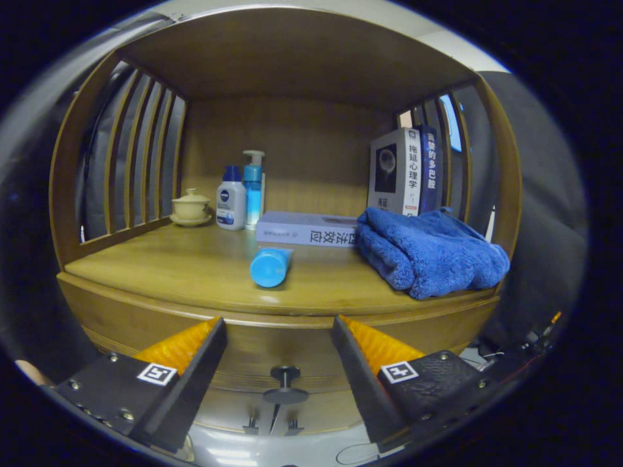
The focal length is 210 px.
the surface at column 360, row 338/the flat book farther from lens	the flat book
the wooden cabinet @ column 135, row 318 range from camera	5 in
